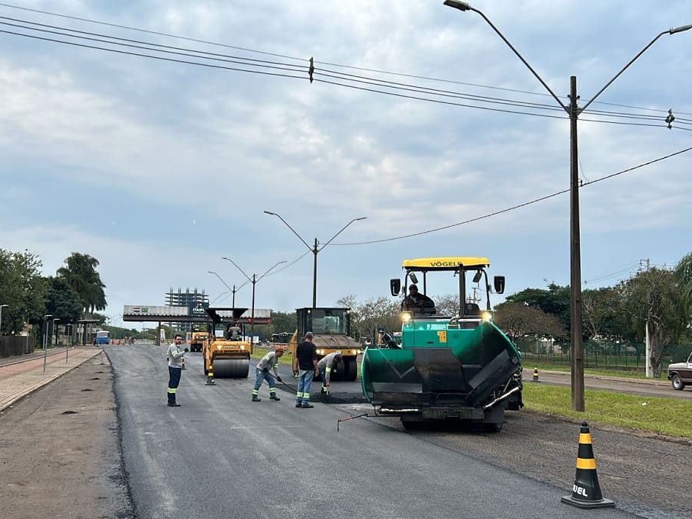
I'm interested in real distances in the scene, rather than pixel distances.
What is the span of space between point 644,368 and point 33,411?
4261 cm

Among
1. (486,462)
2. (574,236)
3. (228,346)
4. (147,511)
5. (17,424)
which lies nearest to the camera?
(147,511)

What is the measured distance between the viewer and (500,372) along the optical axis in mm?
12325

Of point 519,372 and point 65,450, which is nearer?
point 65,450

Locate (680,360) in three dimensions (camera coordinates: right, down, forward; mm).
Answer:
(20516, 6214, 46226)

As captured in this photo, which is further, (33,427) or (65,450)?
(33,427)

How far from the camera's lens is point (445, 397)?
40.9ft

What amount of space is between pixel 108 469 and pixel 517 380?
26.3 ft

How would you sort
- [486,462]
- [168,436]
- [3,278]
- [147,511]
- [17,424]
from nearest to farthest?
[147,511], [486,462], [168,436], [17,424], [3,278]

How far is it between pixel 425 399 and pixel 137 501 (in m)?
6.24

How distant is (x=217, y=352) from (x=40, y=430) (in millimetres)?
13908

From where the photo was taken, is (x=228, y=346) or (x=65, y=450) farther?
(x=228, y=346)

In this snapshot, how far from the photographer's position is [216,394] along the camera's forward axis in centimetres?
2064

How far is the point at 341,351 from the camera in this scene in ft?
82.9

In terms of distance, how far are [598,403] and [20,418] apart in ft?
50.6

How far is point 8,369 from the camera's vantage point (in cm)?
3515

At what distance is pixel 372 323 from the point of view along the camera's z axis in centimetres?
7982

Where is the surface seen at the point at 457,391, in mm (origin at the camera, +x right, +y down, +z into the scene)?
(1859, 2208, 12392)

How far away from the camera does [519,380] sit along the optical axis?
14.4m

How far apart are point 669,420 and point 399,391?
883 cm

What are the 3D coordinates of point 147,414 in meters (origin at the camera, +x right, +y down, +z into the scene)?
(-4.25, 3.31, 15.43)

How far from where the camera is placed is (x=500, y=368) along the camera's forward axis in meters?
12.3

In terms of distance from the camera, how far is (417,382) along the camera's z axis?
12502mm
